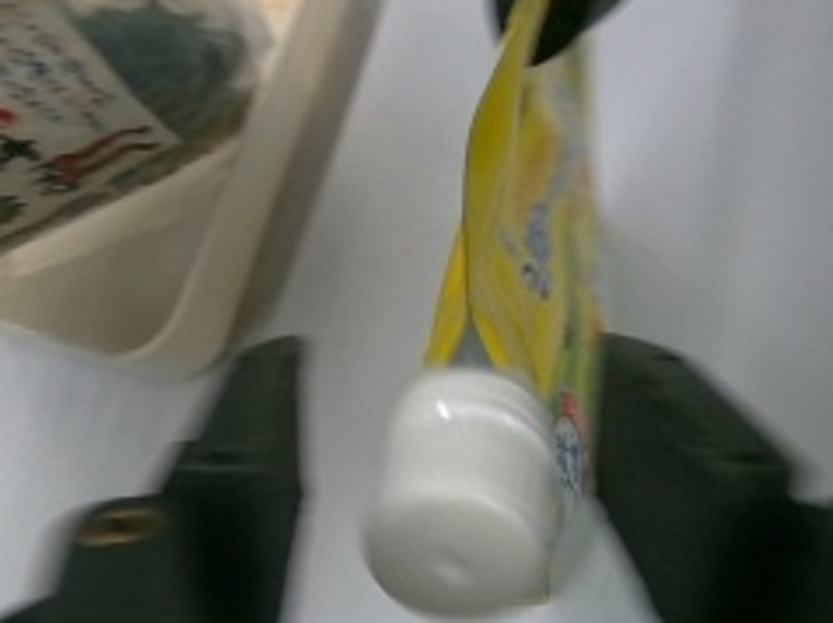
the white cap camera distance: 0.07m
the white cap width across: 0.02m
